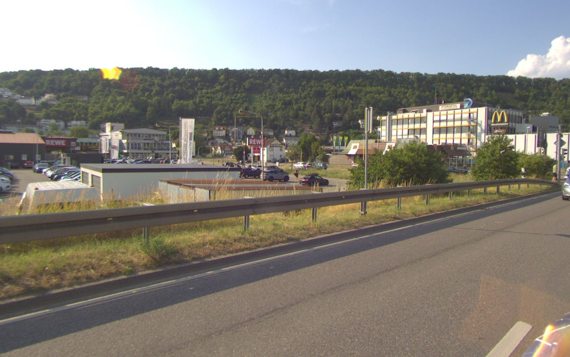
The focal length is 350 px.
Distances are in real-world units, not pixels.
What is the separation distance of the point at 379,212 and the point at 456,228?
1.91m

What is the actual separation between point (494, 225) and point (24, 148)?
290ft

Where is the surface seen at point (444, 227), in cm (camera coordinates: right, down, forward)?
(375, 111, 870)

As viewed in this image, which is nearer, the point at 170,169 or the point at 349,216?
the point at 349,216

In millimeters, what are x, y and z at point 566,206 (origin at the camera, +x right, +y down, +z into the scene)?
(10220, 951, 13644)

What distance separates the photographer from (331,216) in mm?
8893

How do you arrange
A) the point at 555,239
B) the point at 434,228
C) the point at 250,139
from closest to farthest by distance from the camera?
the point at 555,239 → the point at 434,228 → the point at 250,139

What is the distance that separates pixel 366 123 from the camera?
9375 millimetres

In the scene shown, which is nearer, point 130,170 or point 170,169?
point 130,170

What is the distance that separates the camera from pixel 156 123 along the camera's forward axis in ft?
104

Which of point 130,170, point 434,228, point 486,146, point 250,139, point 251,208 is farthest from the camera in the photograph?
point 250,139

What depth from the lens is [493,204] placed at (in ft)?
45.7

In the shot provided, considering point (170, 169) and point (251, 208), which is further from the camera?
point (170, 169)

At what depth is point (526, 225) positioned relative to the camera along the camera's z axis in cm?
930

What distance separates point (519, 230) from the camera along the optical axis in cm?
850

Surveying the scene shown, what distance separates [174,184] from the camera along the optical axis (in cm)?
1546

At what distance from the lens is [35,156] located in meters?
74.2

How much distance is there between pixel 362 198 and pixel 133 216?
5.68 meters

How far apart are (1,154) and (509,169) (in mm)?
87208

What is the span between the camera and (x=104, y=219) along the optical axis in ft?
15.2

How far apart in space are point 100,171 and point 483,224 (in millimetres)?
17943

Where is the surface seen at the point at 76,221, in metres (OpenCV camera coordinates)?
(-2.65, 0.53, 4.38)

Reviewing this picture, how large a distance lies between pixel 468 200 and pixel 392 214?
5.11 metres
